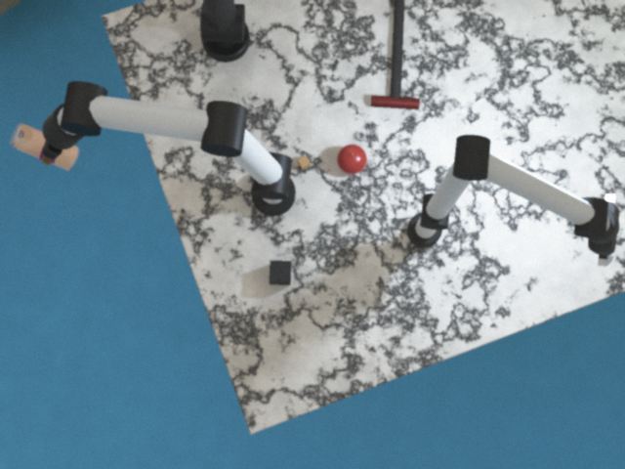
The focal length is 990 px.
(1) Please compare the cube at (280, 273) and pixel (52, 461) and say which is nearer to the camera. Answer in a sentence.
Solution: Weighing the cube at (280, 273) against pixel (52, 461) for camera distance, the nearer is the cube at (280, 273).
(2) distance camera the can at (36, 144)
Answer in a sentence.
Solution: In camera coordinates, the can at (36, 144) has a depth of 2.03 metres.
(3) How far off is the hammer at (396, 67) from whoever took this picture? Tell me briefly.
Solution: The hammer at (396, 67) is at a depth of 2.27 metres.
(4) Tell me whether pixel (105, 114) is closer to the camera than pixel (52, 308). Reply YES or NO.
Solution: YES.
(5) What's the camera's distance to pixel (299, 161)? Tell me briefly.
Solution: The picture puts pixel (299, 161) at a depth of 2.22 metres.
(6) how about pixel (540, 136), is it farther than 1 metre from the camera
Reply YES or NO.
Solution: YES.
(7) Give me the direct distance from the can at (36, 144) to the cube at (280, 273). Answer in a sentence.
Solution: The direct distance between the can at (36, 144) and the cube at (280, 273) works out to 0.58 metres.
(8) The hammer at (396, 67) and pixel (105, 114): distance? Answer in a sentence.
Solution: A straight line from the hammer at (396, 67) to pixel (105, 114) would be 0.75 metres long.
